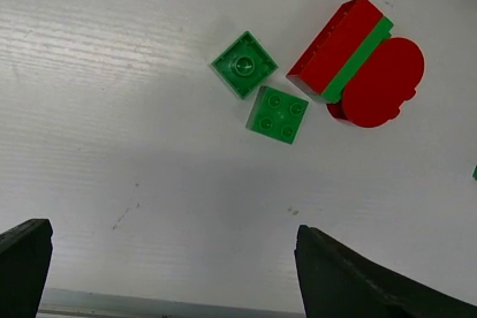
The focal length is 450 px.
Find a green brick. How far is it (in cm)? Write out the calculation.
Position in the image: (243, 63)
Edges: (226, 82), (263, 48)
Span in the image = √((263 − 226)² + (82 − 48)²) = 50 px
Physical span ≈ 3.3 cm
Distance = focal length × physical span ÷ span in the image = 450 × 3.3 ÷ 50 = 29.7 cm
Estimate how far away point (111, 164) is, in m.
0.327
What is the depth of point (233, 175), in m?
0.334
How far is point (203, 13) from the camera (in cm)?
30.8
